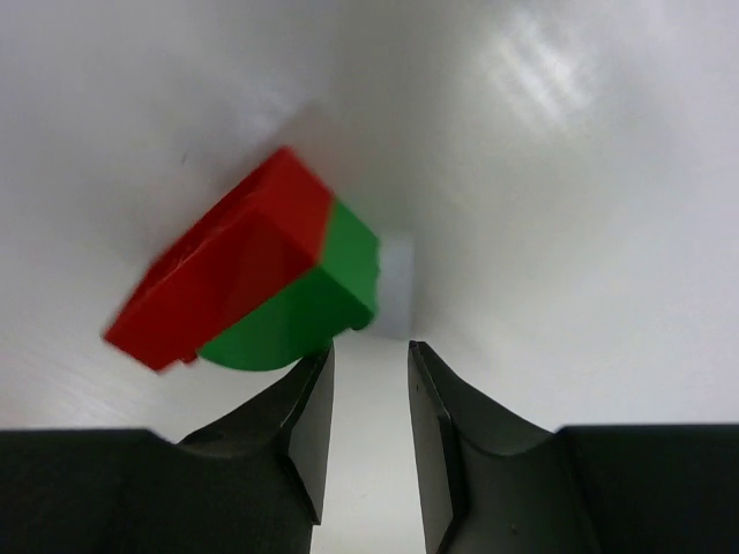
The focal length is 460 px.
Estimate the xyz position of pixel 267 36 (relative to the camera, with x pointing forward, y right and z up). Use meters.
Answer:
(0.098, -0.024, 0.053)

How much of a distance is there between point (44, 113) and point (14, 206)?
34mm

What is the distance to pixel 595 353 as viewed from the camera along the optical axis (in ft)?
0.521

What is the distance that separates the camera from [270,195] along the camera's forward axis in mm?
94

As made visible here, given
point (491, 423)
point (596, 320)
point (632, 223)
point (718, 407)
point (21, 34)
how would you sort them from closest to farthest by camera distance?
point (491, 423) < point (21, 34) < point (632, 223) < point (596, 320) < point (718, 407)

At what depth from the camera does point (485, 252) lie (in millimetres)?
132

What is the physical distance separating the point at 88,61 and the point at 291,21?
0.158 feet

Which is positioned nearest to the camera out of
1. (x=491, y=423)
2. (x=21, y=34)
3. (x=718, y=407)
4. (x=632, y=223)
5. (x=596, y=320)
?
(x=491, y=423)

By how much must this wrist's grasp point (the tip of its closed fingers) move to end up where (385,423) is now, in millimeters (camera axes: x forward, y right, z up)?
(41, 6, -37)

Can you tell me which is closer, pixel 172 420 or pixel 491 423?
pixel 491 423

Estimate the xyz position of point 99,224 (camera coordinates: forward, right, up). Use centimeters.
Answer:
(13.0, -8.1, 1.7)

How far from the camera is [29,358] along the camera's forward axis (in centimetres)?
17.0

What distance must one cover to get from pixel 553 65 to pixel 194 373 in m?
0.155

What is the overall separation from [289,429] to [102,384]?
0.141 metres

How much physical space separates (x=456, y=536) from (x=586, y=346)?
0.357 feet

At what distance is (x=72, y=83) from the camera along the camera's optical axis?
10.5 cm

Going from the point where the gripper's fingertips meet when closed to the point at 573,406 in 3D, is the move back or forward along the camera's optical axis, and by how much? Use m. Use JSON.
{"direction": "forward", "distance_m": 0.030}

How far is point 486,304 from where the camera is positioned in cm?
14.5

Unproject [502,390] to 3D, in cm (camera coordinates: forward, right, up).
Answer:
(17.3, 4.8, -4.1)

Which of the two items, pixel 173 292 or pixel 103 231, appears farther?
pixel 103 231

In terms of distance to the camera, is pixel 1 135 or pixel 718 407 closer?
pixel 1 135

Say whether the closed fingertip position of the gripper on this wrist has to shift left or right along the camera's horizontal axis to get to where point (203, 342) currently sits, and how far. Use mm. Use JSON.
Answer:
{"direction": "left", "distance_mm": 41}

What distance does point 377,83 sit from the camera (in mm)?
103

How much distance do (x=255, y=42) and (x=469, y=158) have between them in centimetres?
5.6

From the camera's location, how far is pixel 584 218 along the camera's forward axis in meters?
0.124

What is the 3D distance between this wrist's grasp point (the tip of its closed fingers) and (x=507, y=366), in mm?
53

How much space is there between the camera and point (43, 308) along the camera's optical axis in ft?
0.502
